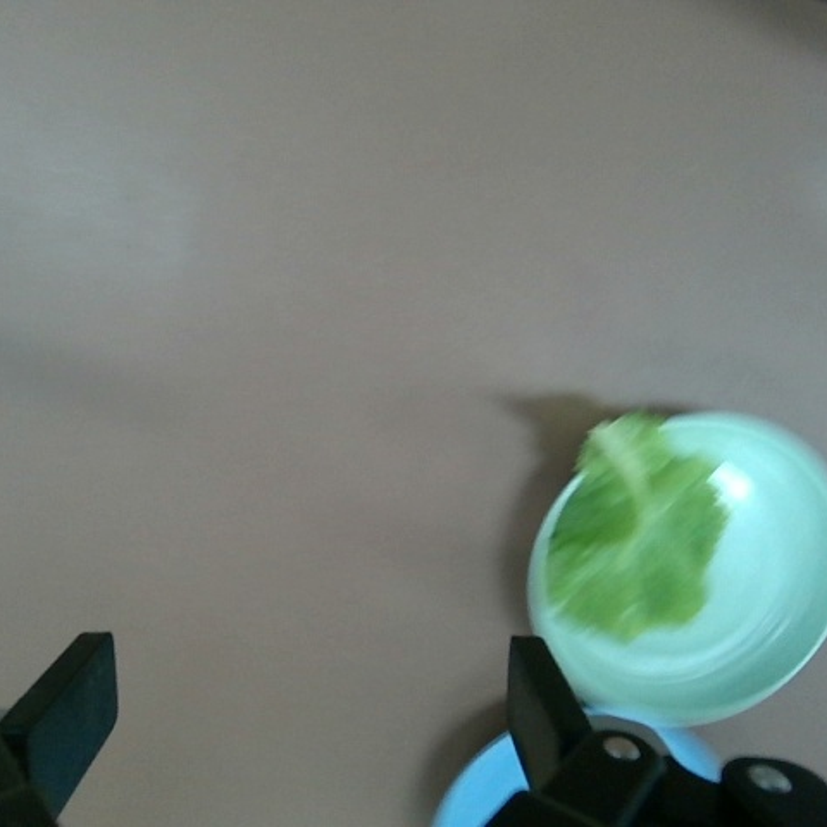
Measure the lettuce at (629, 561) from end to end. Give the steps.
Actual span ≈ 12.7 cm
Edges: (605, 633), (671, 445)
Apparent span = √((671 - 605)² + (633 - 445)²) = 199 px
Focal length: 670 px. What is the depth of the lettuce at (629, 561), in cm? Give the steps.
Distance = focal length · actual span / apparent span = 670 · 12.7 / 199 = 42.8 cm
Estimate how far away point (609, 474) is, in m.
0.393
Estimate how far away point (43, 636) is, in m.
0.428
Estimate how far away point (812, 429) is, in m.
0.426
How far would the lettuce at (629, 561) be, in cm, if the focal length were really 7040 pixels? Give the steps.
Distance = focal length · actual span / apparent span = 7040 · 12.7 / 199 = 449.3 cm
